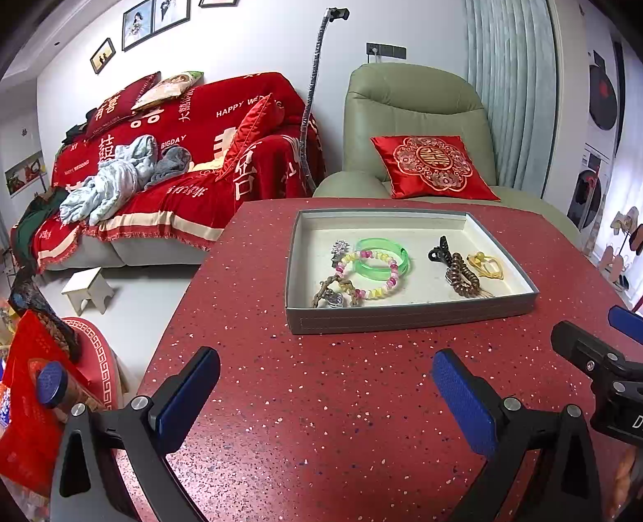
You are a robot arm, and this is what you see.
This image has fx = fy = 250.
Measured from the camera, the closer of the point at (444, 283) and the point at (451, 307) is the point at (451, 307).
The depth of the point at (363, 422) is 16.4cm.
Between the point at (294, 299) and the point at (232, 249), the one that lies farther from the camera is the point at (232, 249).
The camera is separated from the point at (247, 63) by 123.2cm.
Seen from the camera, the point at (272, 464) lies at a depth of 13.7cm.
